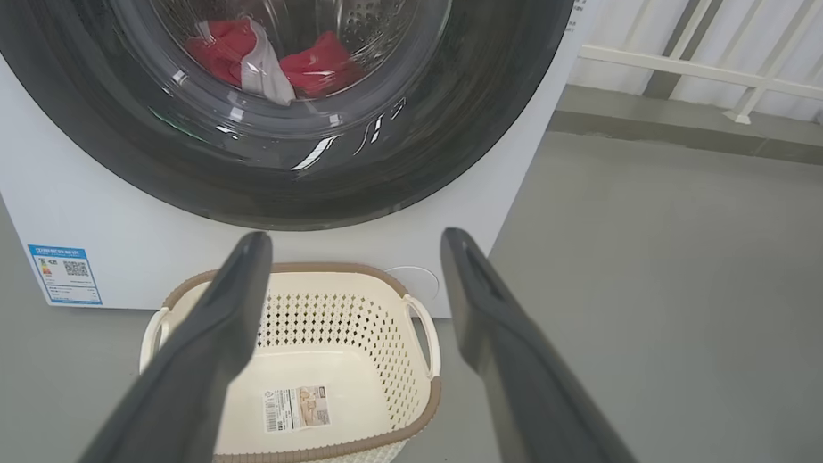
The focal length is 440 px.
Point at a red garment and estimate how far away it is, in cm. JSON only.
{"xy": [321, 71], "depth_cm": 49.2}
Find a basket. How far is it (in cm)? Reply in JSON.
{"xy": [333, 397], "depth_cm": 54.6}
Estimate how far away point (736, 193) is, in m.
1.07
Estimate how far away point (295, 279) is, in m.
0.55
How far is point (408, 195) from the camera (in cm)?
43.5
